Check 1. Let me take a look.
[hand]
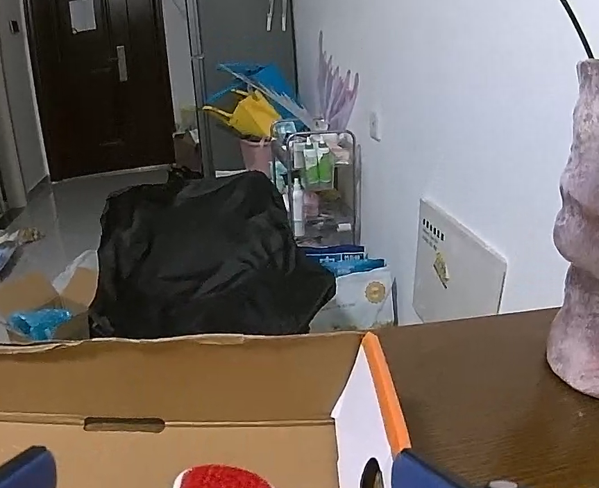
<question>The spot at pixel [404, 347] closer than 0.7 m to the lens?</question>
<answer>Yes.</answer>
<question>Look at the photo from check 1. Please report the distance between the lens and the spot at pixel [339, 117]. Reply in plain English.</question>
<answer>The camera sees the spot at pixel [339, 117] at a depth of 2.07 m.</answer>
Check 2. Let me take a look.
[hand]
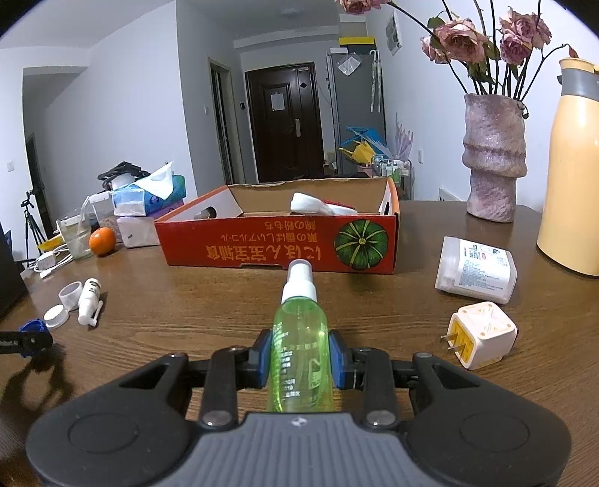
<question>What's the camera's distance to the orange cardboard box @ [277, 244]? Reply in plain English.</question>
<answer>Looking through the camera, the orange cardboard box @ [277, 244] is about 0.33 m away.</answer>
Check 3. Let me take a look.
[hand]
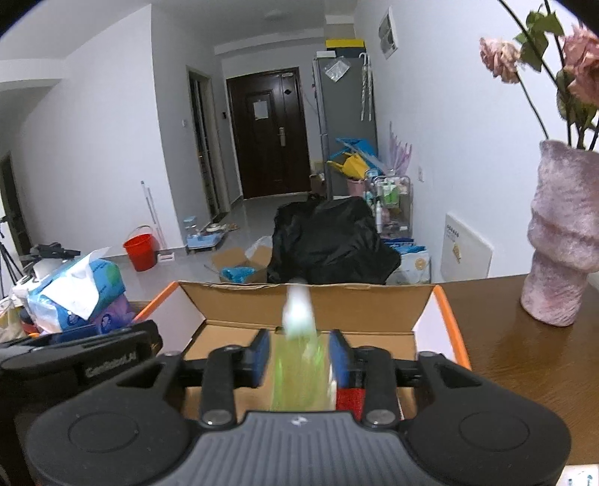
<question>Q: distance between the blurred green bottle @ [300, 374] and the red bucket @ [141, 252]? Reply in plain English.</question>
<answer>The distance separating the blurred green bottle @ [300, 374] and the red bucket @ [141, 252] is roughly 2.76 m.</answer>
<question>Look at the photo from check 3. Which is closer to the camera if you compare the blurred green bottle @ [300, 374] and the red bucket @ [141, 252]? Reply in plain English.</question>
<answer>Looking at the blurred green bottle @ [300, 374] and the red bucket @ [141, 252], what sits nearer the lens is the blurred green bottle.</answer>
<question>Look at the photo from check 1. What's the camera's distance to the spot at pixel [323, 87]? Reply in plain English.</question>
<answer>From the lens, the spot at pixel [323, 87] is about 2.25 m away.</answer>
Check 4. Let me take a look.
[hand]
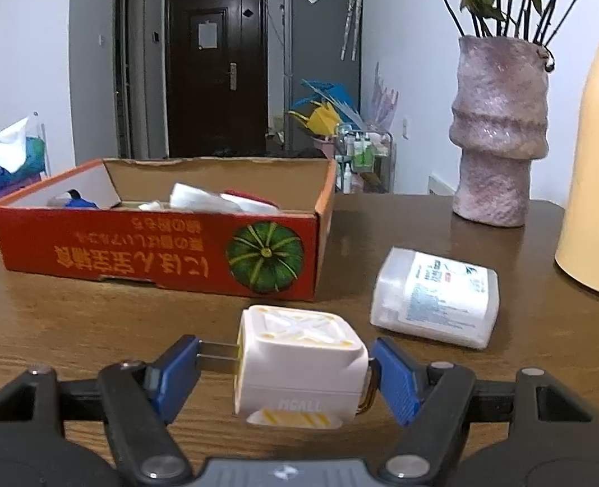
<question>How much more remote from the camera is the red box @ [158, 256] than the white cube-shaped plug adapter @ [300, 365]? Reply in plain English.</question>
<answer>Depth-wise, the red box @ [158, 256] exceeds the white cube-shaped plug adapter @ [300, 365] by 0.21 m.</answer>
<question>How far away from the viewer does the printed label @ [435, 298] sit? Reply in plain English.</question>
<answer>Along the camera's viewing axis, the printed label @ [435, 298] is 0.26 m out.</answer>
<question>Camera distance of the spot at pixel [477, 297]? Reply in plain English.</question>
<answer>The range from the camera to the spot at pixel [477, 297] is 0.25 m.</answer>
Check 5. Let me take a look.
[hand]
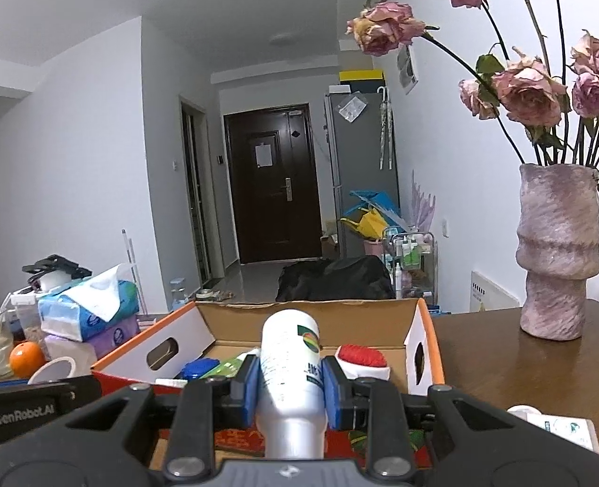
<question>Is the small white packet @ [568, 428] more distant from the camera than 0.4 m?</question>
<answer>No.</answer>
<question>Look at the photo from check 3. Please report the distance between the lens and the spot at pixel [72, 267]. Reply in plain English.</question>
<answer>The camera sees the spot at pixel [72, 267] at a depth of 0.30 m.</answer>
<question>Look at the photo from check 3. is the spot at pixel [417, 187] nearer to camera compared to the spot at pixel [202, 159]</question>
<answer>Yes.</answer>
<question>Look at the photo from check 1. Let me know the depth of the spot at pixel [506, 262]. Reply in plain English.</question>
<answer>The distance between the lens and the spot at pixel [506, 262] is 0.99 m.</answer>
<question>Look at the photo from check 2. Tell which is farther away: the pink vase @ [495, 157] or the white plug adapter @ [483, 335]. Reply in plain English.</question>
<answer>Looking at the pink vase @ [495, 157] and the white plug adapter @ [483, 335], the one further back is the pink vase.</answer>
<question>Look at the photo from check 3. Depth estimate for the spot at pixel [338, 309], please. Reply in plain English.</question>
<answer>The spot at pixel [338, 309] is at a depth of 0.32 m.</answer>
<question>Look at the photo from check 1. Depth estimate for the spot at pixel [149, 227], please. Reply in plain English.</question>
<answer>From where the picture was taken, the spot at pixel [149, 227] is about 1.32 m away.</answer>
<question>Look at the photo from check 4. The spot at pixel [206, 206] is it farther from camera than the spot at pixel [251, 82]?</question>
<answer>No.</answer>
